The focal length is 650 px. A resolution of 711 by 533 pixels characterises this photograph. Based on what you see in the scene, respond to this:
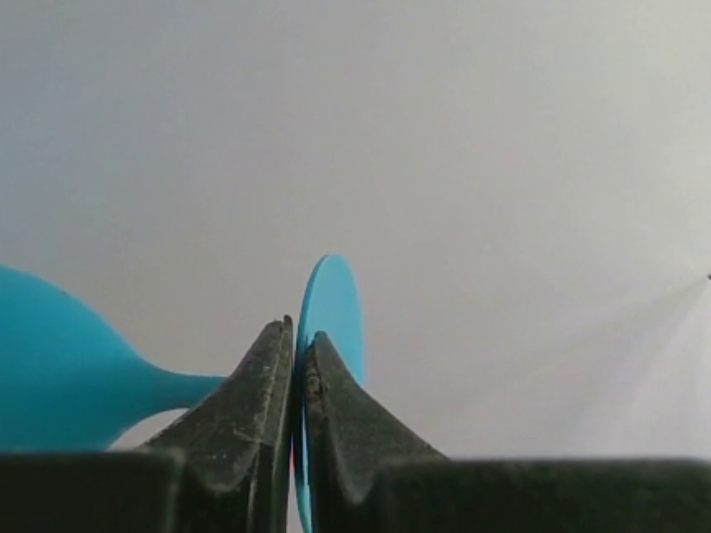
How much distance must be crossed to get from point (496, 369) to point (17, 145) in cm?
72.0

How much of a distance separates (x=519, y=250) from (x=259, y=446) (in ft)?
1.713

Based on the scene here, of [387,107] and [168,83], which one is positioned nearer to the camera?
[168,83]

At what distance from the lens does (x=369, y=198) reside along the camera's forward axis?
15.05 inches

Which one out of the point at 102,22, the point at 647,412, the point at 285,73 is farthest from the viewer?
the point at 647,412

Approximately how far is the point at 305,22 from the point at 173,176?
0.089 metres

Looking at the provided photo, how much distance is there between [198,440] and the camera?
0.082 metres

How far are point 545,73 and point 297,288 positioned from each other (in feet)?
0.658

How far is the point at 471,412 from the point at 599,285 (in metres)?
0.274

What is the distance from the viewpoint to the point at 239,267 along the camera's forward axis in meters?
0.371

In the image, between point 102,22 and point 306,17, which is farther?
point 306,17

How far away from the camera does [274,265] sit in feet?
1.275

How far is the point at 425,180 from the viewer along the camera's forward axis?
401 millimetres

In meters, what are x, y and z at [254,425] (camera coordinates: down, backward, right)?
(0.022, -0.088, -0.014)

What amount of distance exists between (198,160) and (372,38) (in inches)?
3.65

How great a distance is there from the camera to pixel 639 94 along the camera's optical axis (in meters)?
0.459

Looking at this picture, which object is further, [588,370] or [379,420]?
[588,370]

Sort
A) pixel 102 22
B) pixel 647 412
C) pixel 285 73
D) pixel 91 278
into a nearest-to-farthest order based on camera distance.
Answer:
pixel 102 22 < pixel 285 73 < pixel 91 278 < pixel 647 412

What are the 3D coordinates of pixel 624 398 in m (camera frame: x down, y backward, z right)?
(0.182, -0.916, 0.369)

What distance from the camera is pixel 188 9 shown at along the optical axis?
0.722 ft

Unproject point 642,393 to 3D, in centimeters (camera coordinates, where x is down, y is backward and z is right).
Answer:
(17.5, -91.4, 39.2)

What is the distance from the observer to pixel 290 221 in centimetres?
36.0

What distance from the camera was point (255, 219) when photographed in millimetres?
341
